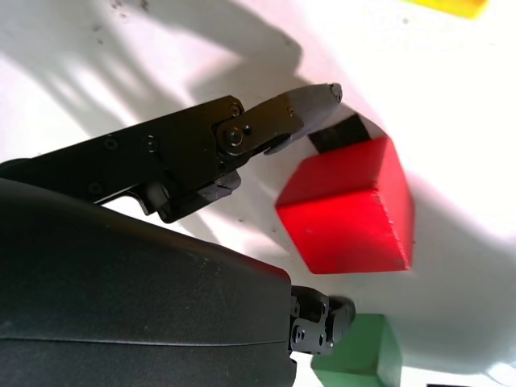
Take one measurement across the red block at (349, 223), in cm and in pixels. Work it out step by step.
Actual span ~ 6.0 cm
Edges: (329, 152), (363, 271)
Apparent span = sqrt((363 - 329)**2 + (271 - 152)**2) = 124 px
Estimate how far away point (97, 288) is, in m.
0.053
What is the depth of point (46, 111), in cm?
24.2
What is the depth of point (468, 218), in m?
0.161
